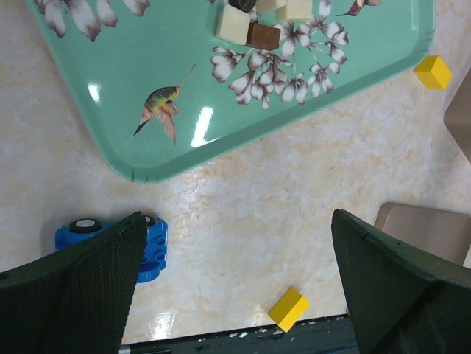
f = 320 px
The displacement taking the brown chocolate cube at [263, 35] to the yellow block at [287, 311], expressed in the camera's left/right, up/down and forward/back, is 4cm right, 31cm down and 12cm forward.
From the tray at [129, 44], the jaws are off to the right as seen in the photo.
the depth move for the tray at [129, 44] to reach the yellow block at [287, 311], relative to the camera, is farther
